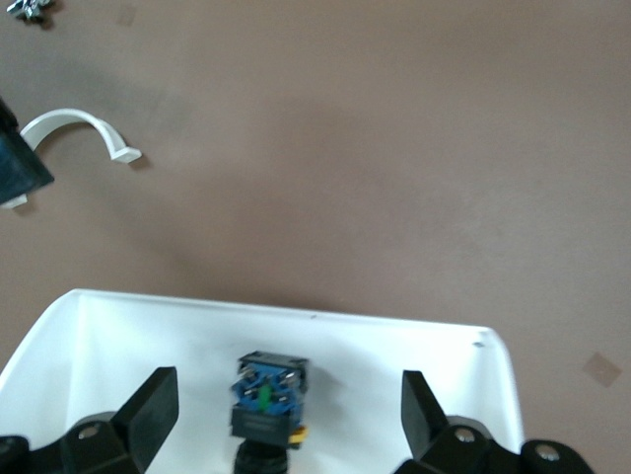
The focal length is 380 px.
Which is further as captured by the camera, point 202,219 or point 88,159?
point 88,159

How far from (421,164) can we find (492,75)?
0.126 m

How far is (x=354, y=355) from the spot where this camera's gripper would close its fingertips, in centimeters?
6.2

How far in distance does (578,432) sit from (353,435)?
306 mm

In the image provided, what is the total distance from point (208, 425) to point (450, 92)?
404 mm

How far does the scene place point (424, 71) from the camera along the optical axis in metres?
0.434

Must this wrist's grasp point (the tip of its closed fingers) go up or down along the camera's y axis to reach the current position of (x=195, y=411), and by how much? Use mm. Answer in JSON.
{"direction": "down", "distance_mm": 49}

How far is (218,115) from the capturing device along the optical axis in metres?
0.471

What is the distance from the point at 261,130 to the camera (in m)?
0.460

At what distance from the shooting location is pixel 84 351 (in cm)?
24.7

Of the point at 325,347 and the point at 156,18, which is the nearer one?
the point at 325,347

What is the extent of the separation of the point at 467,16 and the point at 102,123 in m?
0.456

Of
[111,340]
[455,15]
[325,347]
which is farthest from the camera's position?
[455,15]

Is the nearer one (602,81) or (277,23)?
(602,81)

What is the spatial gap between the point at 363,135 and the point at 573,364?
0.330 metres

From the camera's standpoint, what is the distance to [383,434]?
0.710 ft

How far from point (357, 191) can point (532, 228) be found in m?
0.192

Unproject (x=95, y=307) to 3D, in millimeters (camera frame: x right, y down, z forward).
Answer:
(-144, 45, 245)

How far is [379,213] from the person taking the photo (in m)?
0.431

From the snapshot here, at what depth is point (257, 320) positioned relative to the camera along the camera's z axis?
0.224 meters

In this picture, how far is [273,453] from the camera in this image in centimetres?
20.2

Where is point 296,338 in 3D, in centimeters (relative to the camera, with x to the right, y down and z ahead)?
(-1.3, 5.8, 22.1)

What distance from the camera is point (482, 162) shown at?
0.417 metres

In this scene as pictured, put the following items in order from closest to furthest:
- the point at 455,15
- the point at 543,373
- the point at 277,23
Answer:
the point at 543,373 < the point at 455,15 < the point at 277,23

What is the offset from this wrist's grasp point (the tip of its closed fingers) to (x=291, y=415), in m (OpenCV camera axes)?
(-0.003, 0.031, 0.032)

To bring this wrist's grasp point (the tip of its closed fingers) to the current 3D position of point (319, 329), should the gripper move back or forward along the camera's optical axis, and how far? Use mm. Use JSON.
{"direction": "forward", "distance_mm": 54}

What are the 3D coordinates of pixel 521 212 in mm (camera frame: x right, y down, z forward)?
(218, -28, 408)
